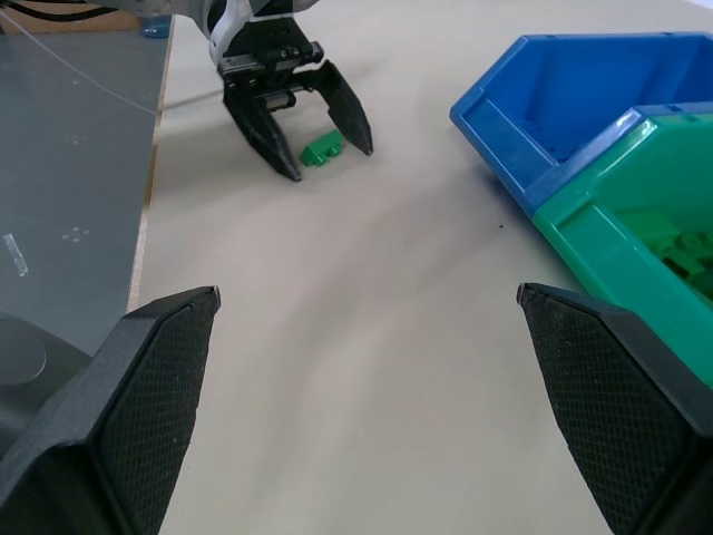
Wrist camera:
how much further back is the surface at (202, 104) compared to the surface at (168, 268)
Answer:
13.9 cm
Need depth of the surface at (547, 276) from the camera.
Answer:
22.1 cm
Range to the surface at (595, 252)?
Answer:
18.8 cm
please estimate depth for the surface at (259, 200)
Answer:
27.0 cm
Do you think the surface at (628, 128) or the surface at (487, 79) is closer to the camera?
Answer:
the surface at (628, 128)
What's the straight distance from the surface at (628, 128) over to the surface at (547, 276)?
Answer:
7.6 cm
